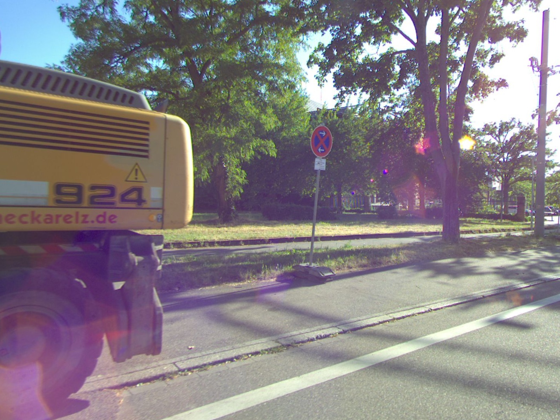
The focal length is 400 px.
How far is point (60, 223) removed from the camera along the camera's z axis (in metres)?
3.25

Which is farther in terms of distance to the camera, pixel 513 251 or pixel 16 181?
pixel 513 251

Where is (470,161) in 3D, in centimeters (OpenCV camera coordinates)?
(1422, -343, 2891)

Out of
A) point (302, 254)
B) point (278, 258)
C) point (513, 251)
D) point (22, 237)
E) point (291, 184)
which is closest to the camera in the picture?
point (22, 237)

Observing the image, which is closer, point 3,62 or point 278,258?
point 3,62

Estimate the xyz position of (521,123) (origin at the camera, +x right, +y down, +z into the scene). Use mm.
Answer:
(23021, -7970, 36642)

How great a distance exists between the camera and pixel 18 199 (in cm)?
310

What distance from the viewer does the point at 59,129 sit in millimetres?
3330

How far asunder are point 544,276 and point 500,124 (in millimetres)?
32182

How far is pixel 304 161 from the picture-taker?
125 ft

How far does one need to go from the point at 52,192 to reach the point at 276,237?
34.4 feet

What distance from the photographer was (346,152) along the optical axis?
36056 mm

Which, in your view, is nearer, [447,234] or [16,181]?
[16,181]

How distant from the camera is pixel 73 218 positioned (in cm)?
330

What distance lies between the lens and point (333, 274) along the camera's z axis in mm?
8006

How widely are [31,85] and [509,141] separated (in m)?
38.1

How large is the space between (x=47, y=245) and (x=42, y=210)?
2.26 feet

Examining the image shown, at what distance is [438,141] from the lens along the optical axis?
14145mm

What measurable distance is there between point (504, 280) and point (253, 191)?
33.3 meters

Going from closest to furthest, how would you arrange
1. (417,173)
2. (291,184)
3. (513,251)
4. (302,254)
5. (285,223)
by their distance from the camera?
1. (302,254)
2. (513,251)
3. (285,223)
4. (417,173)
5. (291,184)

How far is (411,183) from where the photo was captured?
30861 millimetres

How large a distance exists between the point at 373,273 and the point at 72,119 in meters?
6.73

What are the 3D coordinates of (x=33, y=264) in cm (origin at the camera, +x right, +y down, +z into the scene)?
(-195, 42, 343)
